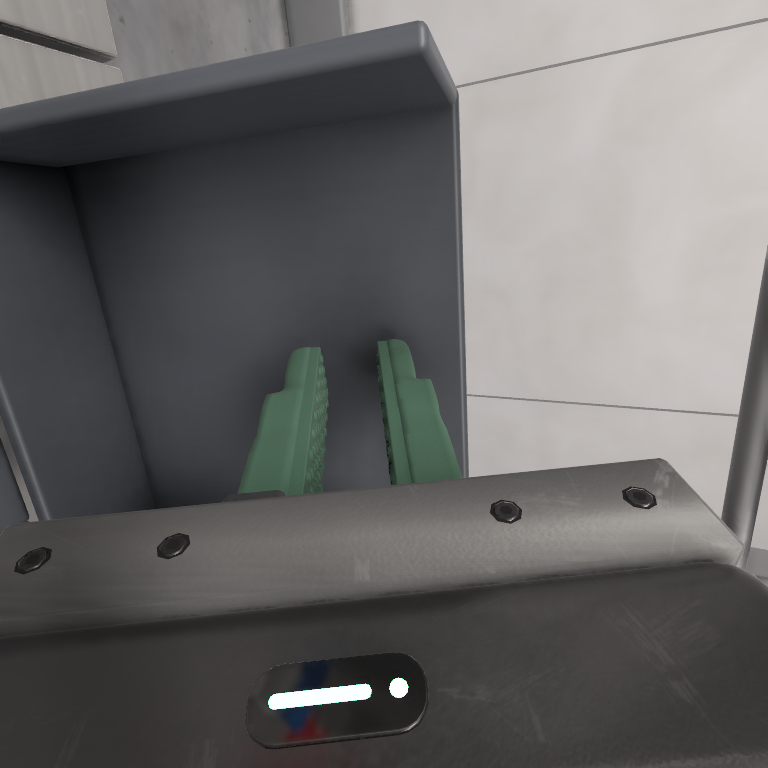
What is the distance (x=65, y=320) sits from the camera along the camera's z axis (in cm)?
18.0

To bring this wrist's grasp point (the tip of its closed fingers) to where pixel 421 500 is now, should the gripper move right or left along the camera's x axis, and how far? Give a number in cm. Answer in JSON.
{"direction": "right", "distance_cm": 1.7}

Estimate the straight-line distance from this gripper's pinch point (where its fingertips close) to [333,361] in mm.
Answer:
16

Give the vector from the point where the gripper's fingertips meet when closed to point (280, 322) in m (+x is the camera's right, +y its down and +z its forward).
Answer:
(-0.028, -0.018, 0.014)

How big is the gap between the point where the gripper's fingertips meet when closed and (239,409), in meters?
0.061

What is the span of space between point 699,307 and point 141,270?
1769mm

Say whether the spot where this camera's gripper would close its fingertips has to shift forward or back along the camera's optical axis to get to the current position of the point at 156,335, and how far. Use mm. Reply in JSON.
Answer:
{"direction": "forward", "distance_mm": 31}

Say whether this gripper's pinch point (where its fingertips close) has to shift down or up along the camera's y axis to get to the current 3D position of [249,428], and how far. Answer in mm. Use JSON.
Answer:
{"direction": "down", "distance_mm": 24}

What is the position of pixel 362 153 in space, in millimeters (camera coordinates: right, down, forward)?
(-7, -75, 150)

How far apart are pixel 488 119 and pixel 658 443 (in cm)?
131.8

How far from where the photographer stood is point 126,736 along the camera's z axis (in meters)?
0.047

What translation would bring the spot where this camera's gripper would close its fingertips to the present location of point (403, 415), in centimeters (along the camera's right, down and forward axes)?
(1.6, 1.3, -4.6)

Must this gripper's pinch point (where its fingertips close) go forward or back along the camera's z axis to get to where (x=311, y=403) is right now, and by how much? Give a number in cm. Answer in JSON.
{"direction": "back", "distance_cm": 3.7}

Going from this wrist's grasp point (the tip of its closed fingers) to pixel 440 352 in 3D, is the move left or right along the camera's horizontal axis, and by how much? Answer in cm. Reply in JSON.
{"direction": "right", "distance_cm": 3.1}

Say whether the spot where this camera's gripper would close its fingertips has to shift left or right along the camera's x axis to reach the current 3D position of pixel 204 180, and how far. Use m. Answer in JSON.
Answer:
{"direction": "left", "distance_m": 0.053}

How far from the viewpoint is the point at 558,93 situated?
150.6cm

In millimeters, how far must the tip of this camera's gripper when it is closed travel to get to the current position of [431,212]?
58

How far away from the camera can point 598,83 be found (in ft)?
4.770

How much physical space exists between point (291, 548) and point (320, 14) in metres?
2.145

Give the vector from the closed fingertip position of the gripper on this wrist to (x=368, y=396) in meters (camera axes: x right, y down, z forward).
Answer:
(0.005, 0.010, 0.014)
